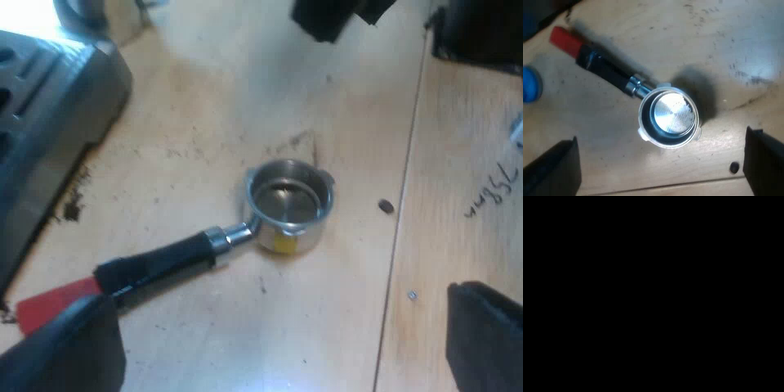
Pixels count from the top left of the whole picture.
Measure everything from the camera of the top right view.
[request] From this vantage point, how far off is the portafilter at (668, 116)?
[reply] 0.255 meters.
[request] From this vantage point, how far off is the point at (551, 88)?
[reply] 0.348 meters.
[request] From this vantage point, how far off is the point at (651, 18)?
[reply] 0.270 meters.
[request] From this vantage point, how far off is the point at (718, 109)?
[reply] 0.250 meters.
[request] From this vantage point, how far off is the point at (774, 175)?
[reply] 0.085 meters.
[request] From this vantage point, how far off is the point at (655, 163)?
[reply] 0.290 meters.
